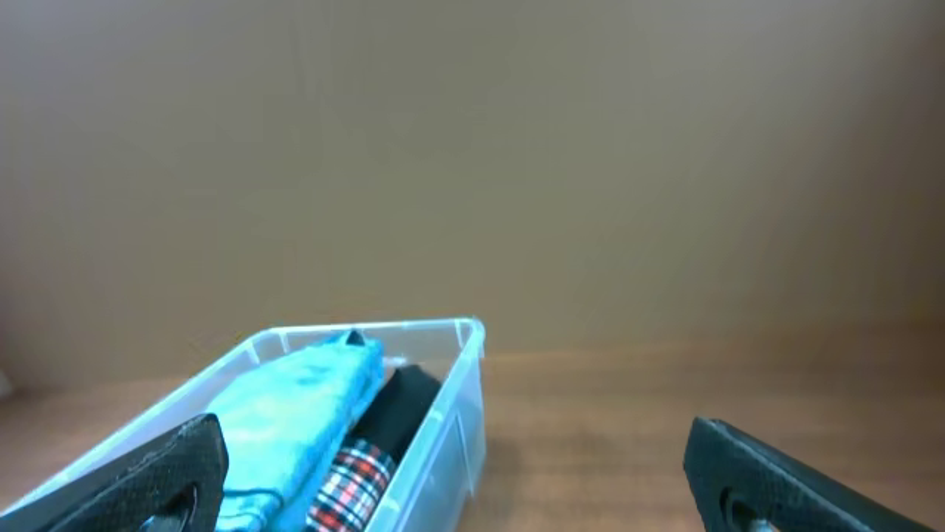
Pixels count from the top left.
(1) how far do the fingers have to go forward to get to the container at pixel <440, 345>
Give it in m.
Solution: 0.326m or so.
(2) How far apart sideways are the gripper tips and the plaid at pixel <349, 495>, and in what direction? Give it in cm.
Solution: I'd say 7.6cm to the left.
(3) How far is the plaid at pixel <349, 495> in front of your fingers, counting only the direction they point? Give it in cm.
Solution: I'd say 14.1cm.
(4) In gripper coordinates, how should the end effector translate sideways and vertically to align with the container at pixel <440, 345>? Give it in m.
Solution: Go 0.029m to the left and 0.198m down.
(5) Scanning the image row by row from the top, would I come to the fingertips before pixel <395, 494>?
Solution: Yes.
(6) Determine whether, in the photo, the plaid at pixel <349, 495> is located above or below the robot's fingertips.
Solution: In the photo, the plaid at pixel <349, 495> is below the robot's fingertips.
